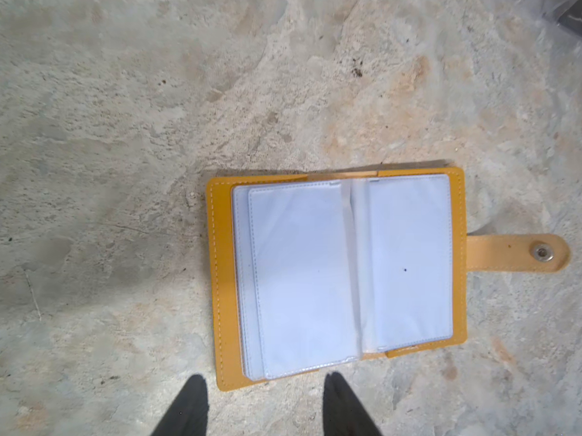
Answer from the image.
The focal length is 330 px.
The forward offset of the strap from the gripper's fingertips along the tool axis is 3.6 inches.
The axial distance from the jaws to the mustard-yellow booklet wallet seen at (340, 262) is 3.5 inches.
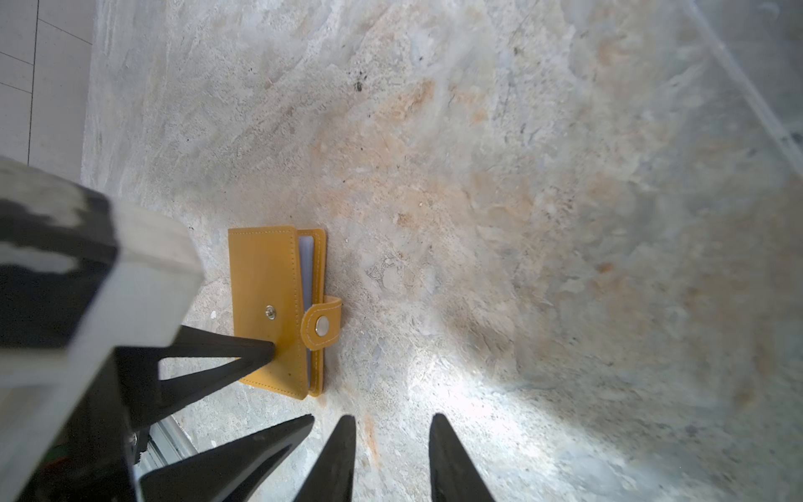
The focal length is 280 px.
The forward offset of the card holder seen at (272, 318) from the gripper's fingertips along the tool axis is 3.6 inches.
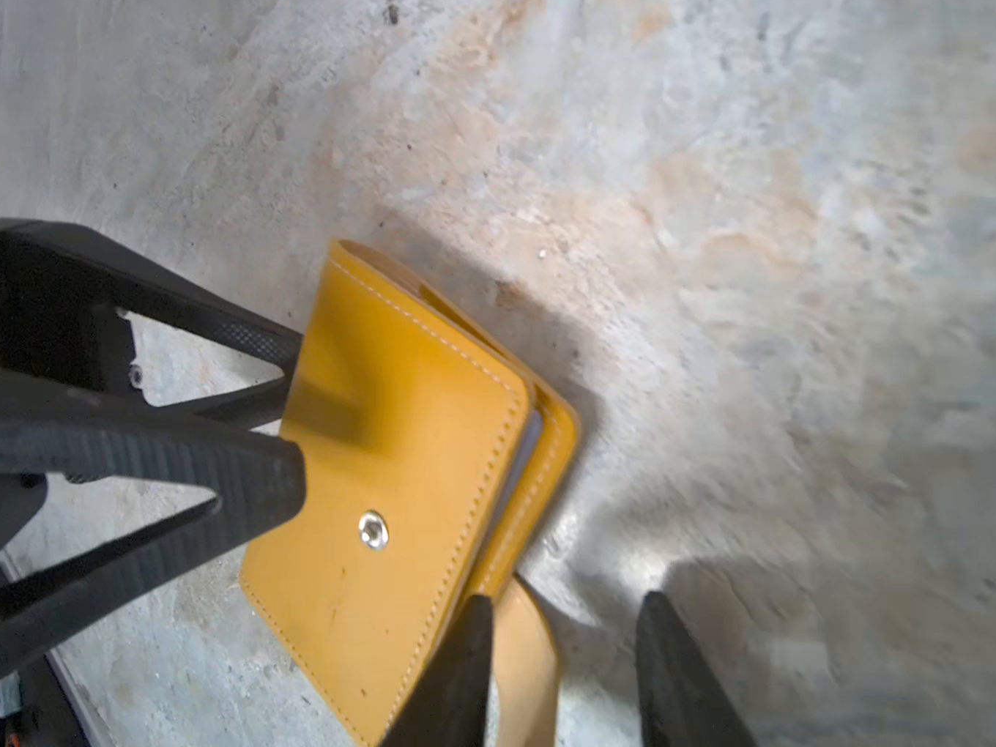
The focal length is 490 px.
The forward offset of the mustard-yellow booklet wallet from the gripper's fingertips along the tool axis is 0.8 inches.
